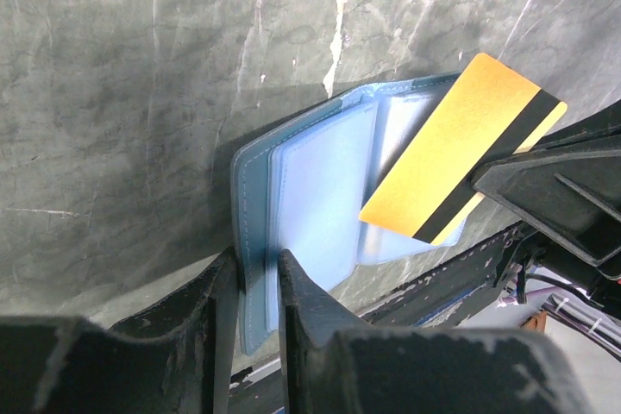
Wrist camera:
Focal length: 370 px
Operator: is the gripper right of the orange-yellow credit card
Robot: nope
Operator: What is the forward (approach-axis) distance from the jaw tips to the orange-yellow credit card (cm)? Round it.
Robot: 4 cm
